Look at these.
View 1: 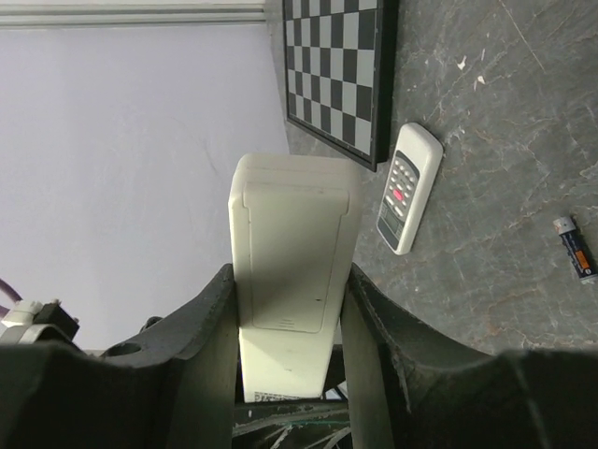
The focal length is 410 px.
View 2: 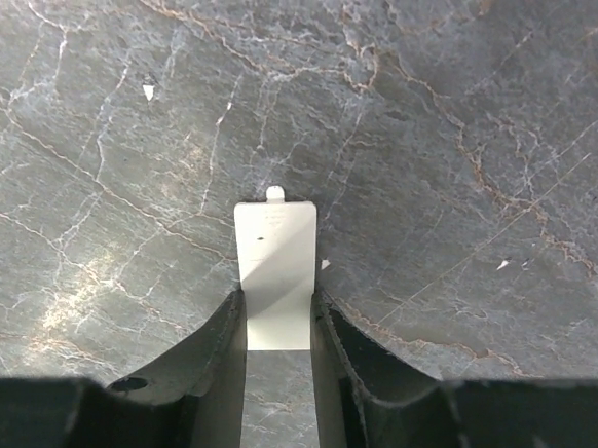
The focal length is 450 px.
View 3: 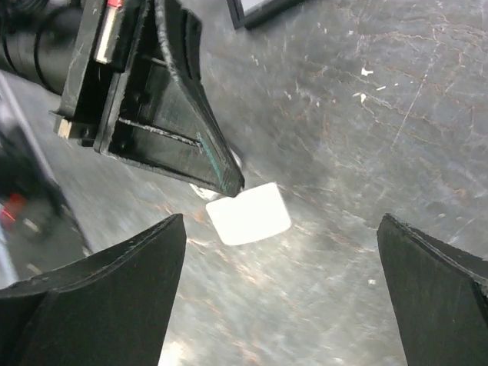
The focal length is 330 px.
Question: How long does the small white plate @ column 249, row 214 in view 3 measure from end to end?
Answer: Roughly 48 mm

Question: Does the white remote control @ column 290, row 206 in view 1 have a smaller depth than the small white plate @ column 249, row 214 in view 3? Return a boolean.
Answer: True

